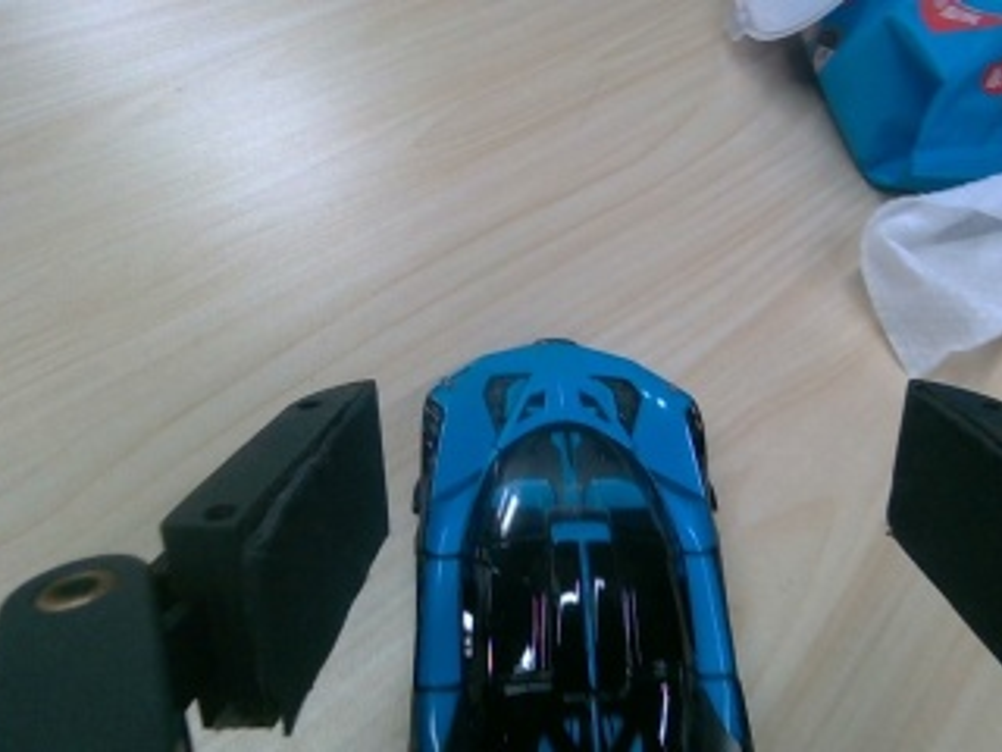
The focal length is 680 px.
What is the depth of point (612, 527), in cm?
13.7
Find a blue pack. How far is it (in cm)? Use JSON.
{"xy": [972, 86], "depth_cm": 23.2}
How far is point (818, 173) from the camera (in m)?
0.268
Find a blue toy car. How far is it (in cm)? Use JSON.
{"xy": [577, 656], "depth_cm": 11.9}
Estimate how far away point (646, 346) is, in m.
0.206
